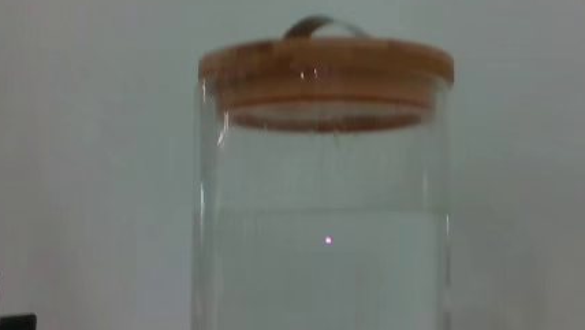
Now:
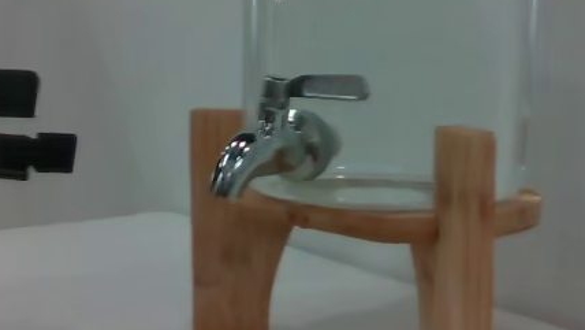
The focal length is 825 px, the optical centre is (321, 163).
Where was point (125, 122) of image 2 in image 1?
out of view
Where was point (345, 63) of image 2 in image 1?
[279, 326]
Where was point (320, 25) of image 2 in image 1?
[257, 292]
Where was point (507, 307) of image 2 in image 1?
out of view
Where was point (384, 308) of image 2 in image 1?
out of view
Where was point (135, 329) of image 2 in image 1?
out of view
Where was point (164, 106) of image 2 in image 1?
[123, 328]
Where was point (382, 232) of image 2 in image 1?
out of view
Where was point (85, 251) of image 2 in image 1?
out of view
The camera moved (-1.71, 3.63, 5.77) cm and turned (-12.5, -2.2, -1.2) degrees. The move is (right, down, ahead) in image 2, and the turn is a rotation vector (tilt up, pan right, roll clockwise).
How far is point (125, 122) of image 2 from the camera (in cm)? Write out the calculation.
Match in image 1: out of view, so can't triangulate
Estimated depth ≈ 98.2 cm
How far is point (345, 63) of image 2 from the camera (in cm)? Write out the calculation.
Match in image 1: (279, 326)
Lens distortion: small
Corrected for the turn = (279, 326) rotated by (12.5, 2.2, 1.2) degrees = (310, 143)
Shift in y = 143 - 63 = 80 px
Pixels from centre = 143 - 163 = -20 px
Depth = (focal length * move down - pixels from centre * move ahead) / shift = (825 * 3.63 - (-20) * 5.77) / 80 = (2994.75 - (-115.4)) / 80 = 3110.15 / 80 = 38.9 cm
